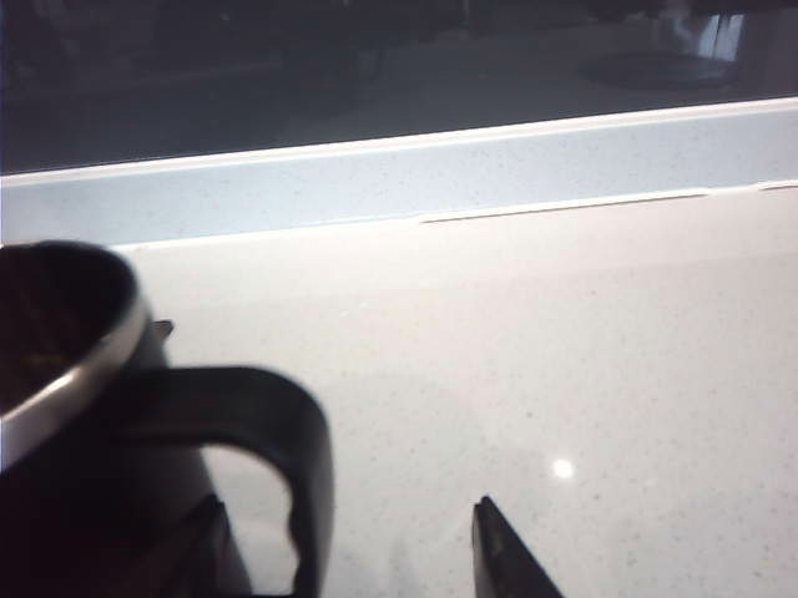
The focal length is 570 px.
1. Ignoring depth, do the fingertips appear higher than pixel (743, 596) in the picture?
Yes.
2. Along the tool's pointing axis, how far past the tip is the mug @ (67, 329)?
3.8 centimetres along the approach axis.
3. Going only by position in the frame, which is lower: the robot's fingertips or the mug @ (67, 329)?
In the frame, the robot's fingertips appear lower than the mug @ (67, 329).
